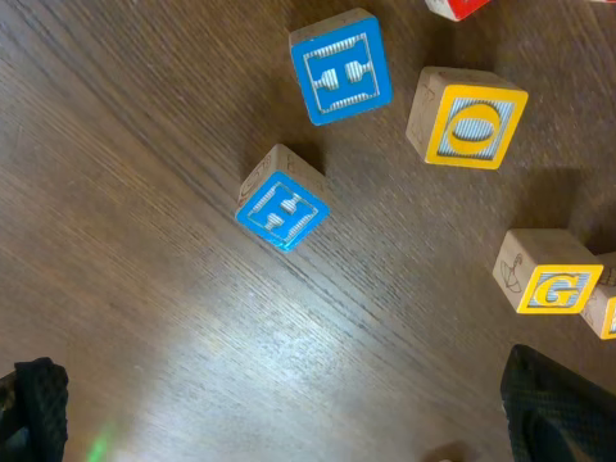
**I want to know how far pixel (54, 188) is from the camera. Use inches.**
7.8 in

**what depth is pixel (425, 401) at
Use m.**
0.301 m

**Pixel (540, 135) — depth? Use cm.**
19.4 cm

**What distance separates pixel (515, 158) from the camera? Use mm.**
200 mm

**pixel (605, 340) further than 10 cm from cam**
Yes

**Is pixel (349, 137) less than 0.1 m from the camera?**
No

